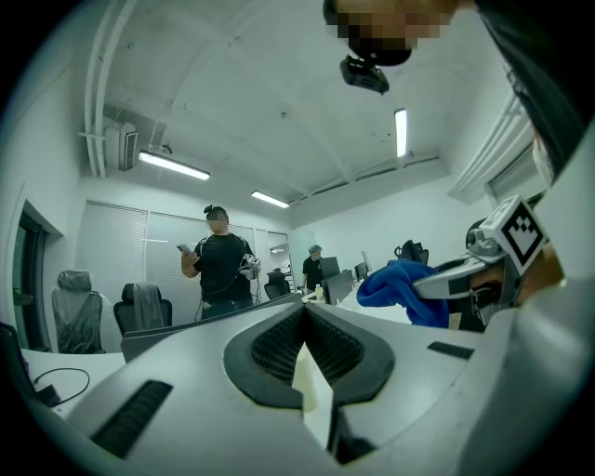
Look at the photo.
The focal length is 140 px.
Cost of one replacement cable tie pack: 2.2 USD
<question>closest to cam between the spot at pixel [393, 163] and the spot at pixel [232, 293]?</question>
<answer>The spot at pixel [232, 293].</answer>
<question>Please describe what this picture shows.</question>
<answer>A fisheye view from a gripper shows a white-walled office with people standing in the background, covered chairs on the left, and a blue cloth held by another gripper on the right.</answer>
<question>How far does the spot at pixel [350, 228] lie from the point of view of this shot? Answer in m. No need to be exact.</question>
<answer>It's 3.6 meters away.</answer>
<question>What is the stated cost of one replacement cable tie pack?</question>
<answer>2.2 USD</answer>
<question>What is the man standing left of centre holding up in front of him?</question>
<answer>A phone</answer>
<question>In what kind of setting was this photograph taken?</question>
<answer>An indoor office</answer>
